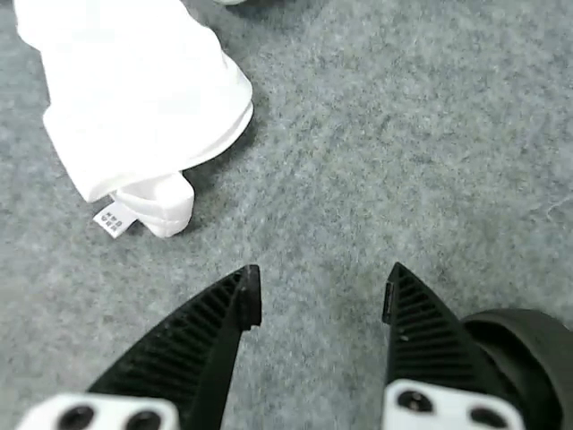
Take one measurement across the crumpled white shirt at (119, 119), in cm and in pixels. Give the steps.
True span ≈ 9.0 cm
Endpoints: (43, 119), (251, 119)
Span in pixels = 251 - 43 = 208 px
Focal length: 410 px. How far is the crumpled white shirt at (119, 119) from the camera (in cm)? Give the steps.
Depth = focal length × true span / span in pixels = 410 × 9.0 / 208 = 17.7 cm
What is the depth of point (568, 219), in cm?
19.9
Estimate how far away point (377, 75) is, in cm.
21.1
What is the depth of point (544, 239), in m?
0.20
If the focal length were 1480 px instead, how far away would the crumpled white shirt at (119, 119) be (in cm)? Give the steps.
Depth = focal length × true span / span in pixels = 1480 × 9.0 / 208 = 64.0 cm
